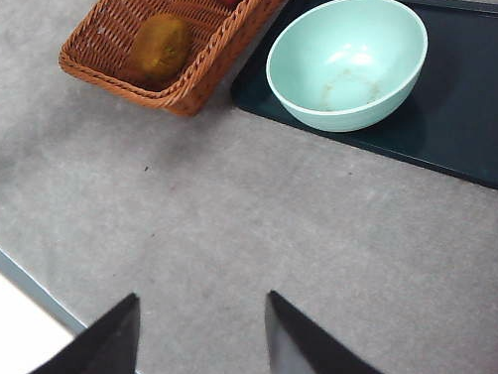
Between the counter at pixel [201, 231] and the black tray at pixel [471, 122], the distance is 22.7 cm.
The nearer to the camera, of the black tray and the bowl, is the black tray.
The camera sees the wicker basket at a depth of 52.2 cm.
